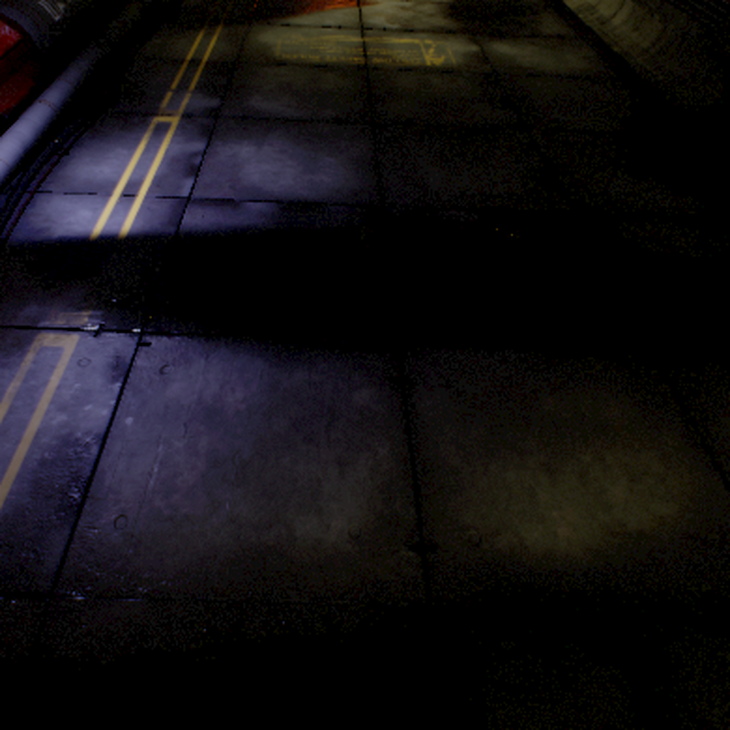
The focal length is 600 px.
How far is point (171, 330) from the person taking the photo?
136 inches

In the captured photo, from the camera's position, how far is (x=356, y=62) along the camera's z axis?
673 cm

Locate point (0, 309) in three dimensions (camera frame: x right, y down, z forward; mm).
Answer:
(-2192, -333, 3433)

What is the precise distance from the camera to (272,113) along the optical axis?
221 inches

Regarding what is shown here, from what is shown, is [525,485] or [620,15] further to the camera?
[620,15]

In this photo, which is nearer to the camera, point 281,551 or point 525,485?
point 281,551

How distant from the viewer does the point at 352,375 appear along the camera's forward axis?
3.34m

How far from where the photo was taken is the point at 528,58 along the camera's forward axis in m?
7.21

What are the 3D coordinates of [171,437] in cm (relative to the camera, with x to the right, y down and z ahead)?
(-96, 35, 295)

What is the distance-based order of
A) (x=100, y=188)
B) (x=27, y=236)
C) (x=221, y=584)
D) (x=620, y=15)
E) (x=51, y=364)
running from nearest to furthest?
1. (x=221, y=584)
2. (x=51, y=364)
3. (x=27, y=236)
4. (x=100, y=188)
5. (x=620, y=15)

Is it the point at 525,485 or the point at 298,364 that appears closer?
the point at 525,485

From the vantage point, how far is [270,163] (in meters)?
4.91

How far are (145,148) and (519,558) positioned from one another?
433 cm

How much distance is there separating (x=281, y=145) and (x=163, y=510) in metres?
3.60

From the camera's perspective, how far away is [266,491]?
2803 mm

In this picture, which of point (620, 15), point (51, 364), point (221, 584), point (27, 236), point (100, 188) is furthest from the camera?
point (620, 15)

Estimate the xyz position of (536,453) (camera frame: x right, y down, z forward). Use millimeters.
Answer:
(834, 423, 3098)

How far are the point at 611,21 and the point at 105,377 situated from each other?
8529mm

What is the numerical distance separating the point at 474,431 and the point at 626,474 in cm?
73

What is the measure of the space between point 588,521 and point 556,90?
211 inches

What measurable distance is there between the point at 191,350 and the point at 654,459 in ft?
8.12

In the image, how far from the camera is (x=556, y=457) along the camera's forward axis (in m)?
3.10

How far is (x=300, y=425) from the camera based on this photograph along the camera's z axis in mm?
3071
